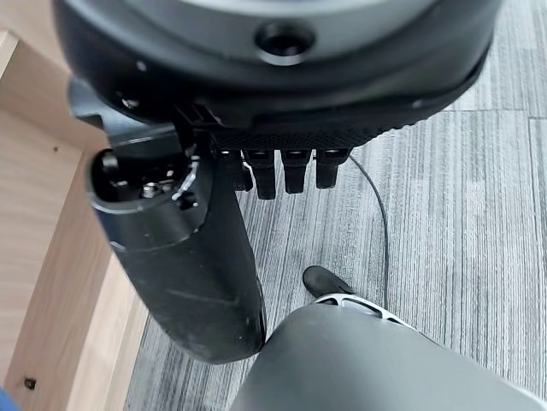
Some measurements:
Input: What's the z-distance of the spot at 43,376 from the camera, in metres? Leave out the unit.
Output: 0.399
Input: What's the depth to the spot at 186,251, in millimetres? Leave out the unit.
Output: 64
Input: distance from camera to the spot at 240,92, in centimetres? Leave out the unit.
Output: 5.0
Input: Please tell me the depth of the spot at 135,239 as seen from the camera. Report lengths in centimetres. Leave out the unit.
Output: 6.0
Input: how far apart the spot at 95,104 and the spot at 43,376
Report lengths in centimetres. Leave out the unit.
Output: 54.8
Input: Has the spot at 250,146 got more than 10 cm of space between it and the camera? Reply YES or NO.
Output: NO
